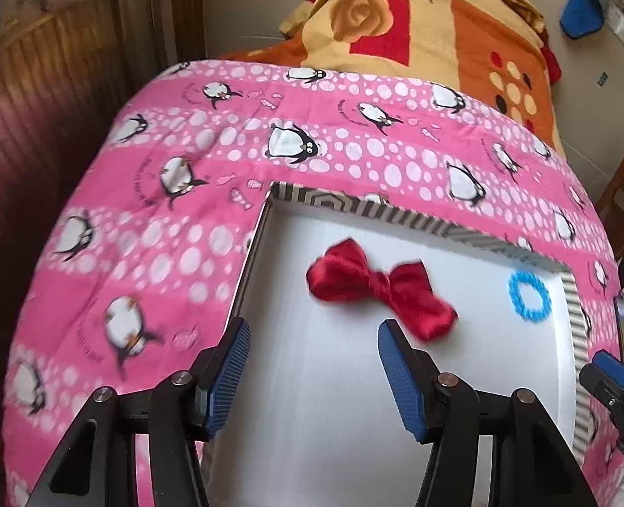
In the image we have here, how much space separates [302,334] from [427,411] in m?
0.126

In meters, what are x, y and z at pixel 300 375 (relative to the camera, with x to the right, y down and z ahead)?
(-0.007, 0.080, 0.172)

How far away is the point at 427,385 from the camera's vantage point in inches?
2.87

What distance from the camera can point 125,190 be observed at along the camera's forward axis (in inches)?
8.39

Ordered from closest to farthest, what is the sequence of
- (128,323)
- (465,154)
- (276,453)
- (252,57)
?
(276,453) < (128,323) < (465,154) < (252,57)

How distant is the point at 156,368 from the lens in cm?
15.6

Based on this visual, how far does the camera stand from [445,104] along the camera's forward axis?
0.303m

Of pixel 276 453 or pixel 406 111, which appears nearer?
pixel 276 453

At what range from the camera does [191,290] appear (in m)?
0.186

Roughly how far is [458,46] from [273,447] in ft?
1.818

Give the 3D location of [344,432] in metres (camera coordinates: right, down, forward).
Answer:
(0.021, 0.117, 0.156)

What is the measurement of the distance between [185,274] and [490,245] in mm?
257

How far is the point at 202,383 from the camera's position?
7.4 centimetres

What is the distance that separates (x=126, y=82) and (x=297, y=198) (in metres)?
0.461

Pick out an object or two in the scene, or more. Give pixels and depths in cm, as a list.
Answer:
- shallow white tray (408, 223): 21.8 cm

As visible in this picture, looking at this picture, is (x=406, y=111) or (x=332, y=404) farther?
(x=406, y=111)

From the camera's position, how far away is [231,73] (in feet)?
1.004

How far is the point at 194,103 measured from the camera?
10.70 inches
